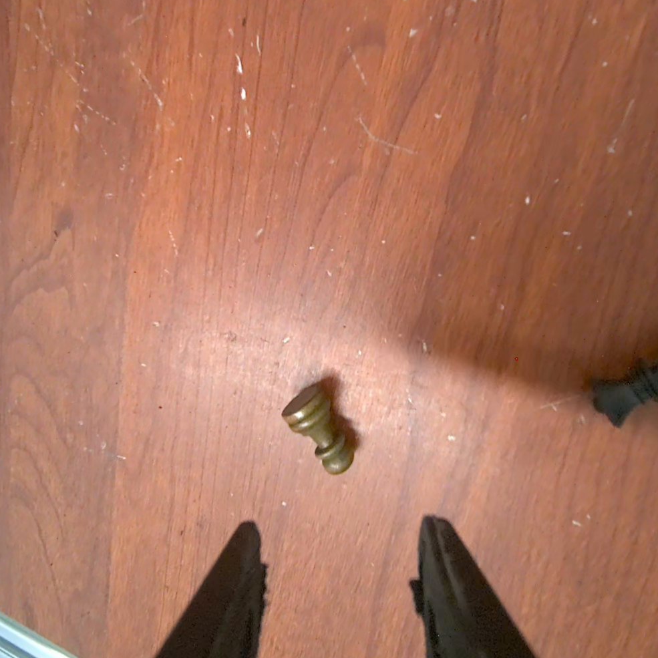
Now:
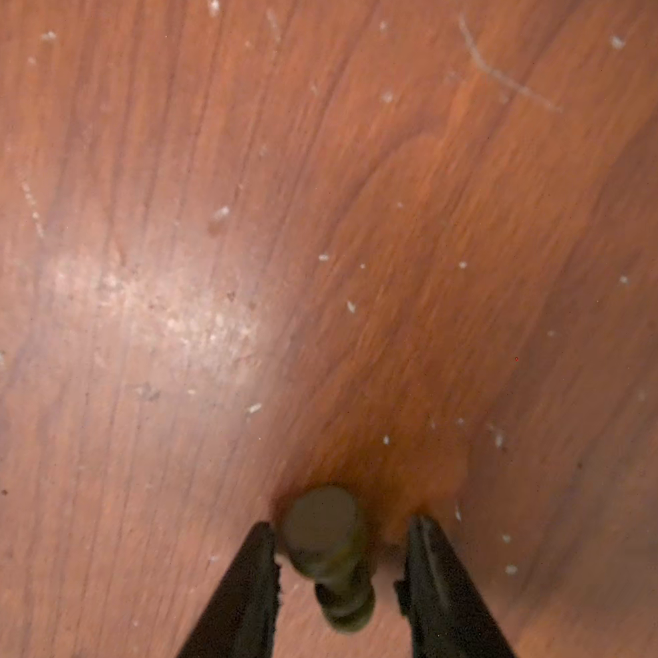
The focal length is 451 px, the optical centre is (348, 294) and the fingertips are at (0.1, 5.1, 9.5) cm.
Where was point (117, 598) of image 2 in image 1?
[220, 476]
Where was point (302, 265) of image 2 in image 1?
[302, 253]
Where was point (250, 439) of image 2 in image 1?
[285, 360]
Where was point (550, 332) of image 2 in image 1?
[439, 274]
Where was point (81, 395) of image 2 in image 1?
[197, 342]
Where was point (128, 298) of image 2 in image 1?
[218, 283]
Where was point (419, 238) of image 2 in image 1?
[358, 230]
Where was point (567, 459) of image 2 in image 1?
[467, 354]
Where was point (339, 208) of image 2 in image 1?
[316, 220]
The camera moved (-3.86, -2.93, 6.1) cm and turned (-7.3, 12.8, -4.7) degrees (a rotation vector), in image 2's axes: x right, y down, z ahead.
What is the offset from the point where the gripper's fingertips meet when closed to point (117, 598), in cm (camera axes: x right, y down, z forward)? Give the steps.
Same point in image 1: (220, 476)
Lens distortion: small
Without the rotation = (220, 476) rotated by (7.3, -12.8, 4.7) degrees = (97, 410)
Parallax in y = 410 - 598 = -188 px
Pixels from centre = 410 - 294 = 116 px
Depth = (focal length · move down - pixels from centre · move ahead) / parallax = (451 · (-2.93) - 116 · 6.1) / (-188) = (-1321.43 - 707.6) / (-188) = -2029.03 / (-188) = 10.8 cm
Right of the camera ≈ -5.5 cm
Down from the camera ≈ 6.8 cm
Offset = (right, down, depth) - fingertips = (-5.5, 6.8, 10.8) - (0.1, 5.1, 9.5) = (-5.6, 1.7, 1.3) cm
Is that point where the fingertips would close? no
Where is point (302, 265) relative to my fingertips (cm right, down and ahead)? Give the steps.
Same point in image 1: (302, 253)
Lens distortion: small
Without the rotation = (302, 253) rotated by (7.3, -12.8, 4.7) degrees = (200, 182)
Parallax in x = 200 - 302 = -102 px
Pixels from centre = 200 - 348 = -148 px
Depth = (focal length · move right - pixels from centre · move ahead) / parallax = (451 · (-3.86) - (-148) · 6.1) / (-102) = (-1740.86 - (-902.8)) / (-102) = -838.06 / (-102) = 8.2 cm
Right of the camera = (x - centre x) · depth / focal length = (302 - 348) · 8.2 / 451 = -0.8 cm
Down from the camera = (y - centre y) · depth / focal length = (265 - 294) · 8.2 / 451 = -0.5 cm
Offset = (right, down, depth) - fingertips = (-0.8, -0.5, 8.2) - (0.1, 5.1, 9.5) = (-0.9, -5.6, -1.3) cm
Is that point where the fingertips would close? no
